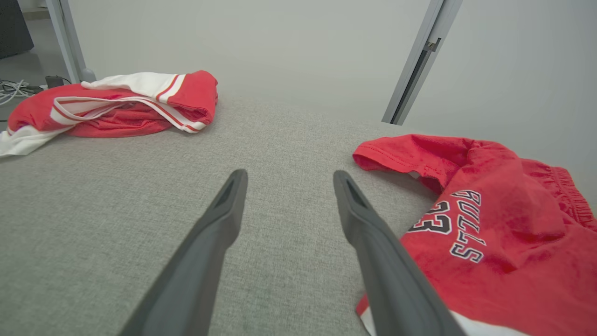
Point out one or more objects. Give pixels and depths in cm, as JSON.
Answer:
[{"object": "shorts", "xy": [503, 224], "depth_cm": 18.5}]

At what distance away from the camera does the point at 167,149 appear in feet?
0.805

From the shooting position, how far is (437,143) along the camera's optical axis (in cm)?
24.1

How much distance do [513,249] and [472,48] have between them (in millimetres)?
606

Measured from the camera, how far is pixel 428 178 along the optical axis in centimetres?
24.6

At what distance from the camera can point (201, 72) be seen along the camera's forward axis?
320mm

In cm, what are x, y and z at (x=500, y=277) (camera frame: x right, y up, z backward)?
(15.2, -8.6, -16.4)

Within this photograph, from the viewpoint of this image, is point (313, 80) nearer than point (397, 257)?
No

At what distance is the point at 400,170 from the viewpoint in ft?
0.763

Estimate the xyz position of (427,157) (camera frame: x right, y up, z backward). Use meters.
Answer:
(0.140, 0.007, -0.242)

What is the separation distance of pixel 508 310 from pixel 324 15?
25.17 inches

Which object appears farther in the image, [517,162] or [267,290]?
[517,162]

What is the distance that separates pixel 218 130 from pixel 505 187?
0.298 meters

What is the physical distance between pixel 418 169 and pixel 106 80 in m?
0.394

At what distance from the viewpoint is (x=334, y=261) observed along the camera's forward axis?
0.170 metres

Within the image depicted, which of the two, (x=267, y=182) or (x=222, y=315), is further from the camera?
(x=267, y=182)

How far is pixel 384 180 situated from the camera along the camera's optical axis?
251 mm

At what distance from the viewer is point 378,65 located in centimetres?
62.2
